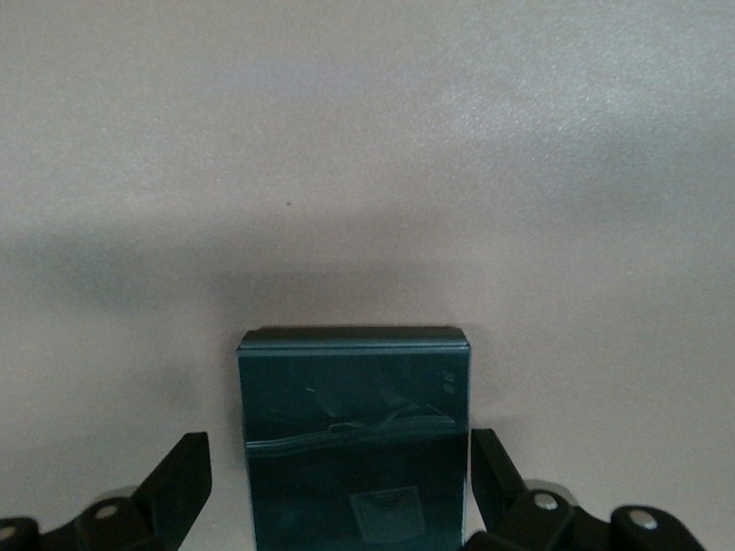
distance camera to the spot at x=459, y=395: 13.3cm.
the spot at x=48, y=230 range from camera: 14.1cm.
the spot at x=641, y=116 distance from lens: 13.2cm.
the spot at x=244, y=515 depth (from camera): 16.1cm.
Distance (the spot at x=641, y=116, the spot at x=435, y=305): 8.4cm.
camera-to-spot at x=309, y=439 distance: 13.4cm.
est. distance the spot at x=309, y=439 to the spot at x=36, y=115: 12.9cm.
